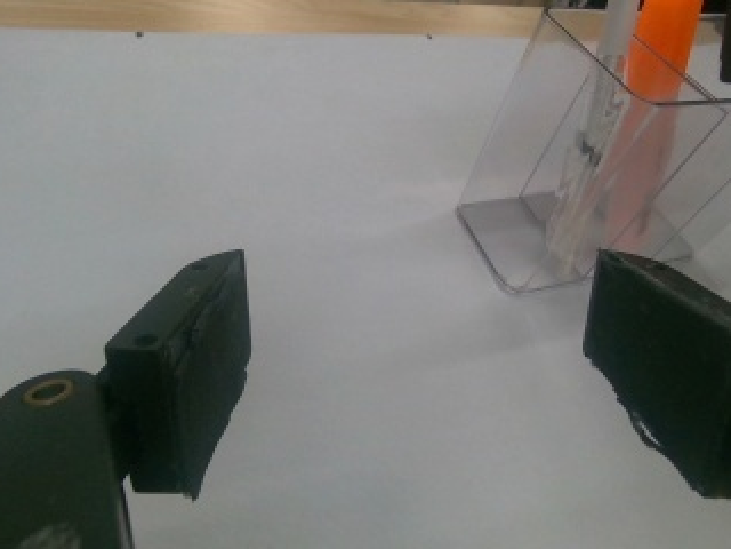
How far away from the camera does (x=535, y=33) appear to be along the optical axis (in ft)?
0.595

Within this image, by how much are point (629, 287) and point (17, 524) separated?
9.5 cm

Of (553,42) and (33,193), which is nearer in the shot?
(553,42)

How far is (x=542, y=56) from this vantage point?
0.181m

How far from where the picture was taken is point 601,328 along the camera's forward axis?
3.85 inches

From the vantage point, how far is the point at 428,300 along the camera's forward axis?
8.52 inches

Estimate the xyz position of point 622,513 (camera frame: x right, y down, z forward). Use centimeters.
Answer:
(9.0, 8.4, 17.2)

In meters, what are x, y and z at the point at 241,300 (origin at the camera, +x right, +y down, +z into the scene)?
(-0.022, 0.005, 0.087)

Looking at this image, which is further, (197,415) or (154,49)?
(154,49)

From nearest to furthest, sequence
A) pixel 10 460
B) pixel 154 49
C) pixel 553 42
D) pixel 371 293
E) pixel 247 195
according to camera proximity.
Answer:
pixel 10 460
pixel 553 42
pixel 371 293
pixel 247 195
pixel 154 49

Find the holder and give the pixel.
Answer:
(524, 229)

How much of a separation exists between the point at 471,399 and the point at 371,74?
0.746 ft

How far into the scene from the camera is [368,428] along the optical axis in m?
0.175

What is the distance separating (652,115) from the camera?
0.492 feet

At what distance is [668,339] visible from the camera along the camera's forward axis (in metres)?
0.082

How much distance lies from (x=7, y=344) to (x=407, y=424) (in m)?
0.142

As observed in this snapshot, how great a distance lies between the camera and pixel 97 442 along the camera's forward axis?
53mm

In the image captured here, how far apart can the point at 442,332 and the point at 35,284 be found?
0.521 feet
